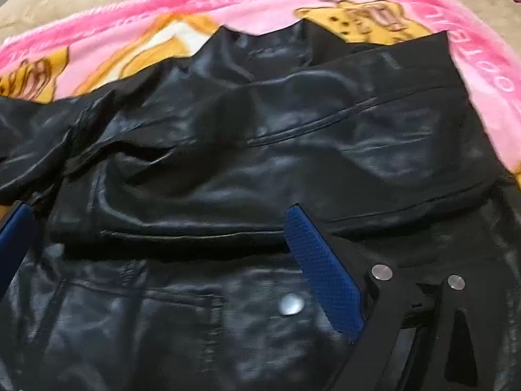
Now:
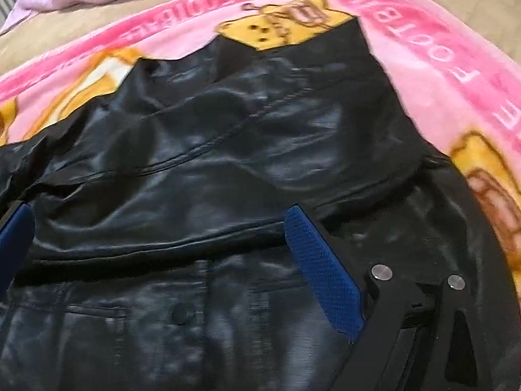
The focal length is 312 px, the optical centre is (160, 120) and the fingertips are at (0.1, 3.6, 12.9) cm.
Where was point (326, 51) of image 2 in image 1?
[424, 56]
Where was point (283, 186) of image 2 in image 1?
[384, 181]
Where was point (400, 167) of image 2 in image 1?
[482, 179]
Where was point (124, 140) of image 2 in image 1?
[219, 106]
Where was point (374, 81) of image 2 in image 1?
[462, 94]
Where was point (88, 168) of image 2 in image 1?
[176, 131]
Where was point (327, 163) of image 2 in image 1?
[423, 163]
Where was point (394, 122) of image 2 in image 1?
[475, 137]
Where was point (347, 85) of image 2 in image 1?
[445, 93]
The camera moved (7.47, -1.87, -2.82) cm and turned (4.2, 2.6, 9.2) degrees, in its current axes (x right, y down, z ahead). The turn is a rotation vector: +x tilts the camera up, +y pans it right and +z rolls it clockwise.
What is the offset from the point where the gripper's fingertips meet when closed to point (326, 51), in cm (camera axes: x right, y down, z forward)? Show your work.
Same point in image 1: (424, 56)
Lens distortion: too large to triangulate
Depth by eye ≈ 26.1 cm
Right of the camera ≈ 15.8 cm
Down from the camera ≈ -6.6 cm
Offset = (right, down, depth) - fingertips = (15.8, -6.6, 26.1) - (0.1, 3.6, 12.9) = (15.7, -10.2, 13.2) cm
Between the fingers? no
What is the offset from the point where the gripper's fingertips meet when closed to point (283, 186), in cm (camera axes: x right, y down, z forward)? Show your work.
Same point in image 1: (384, 181)
Lens distortion: too large to triangulate
Depth by eye ≈ 22.3 cm
Right of the camera ≈ 9.5 cm
Down from the camera ≈ 5.1 cm
Offset = (right, down, depth) - fingertips = (9.5, 5.1, 22.3) - (0.1, 3.6, 12.9) = (9.4, 1.5, 9.4) cm
Between the fingers? no
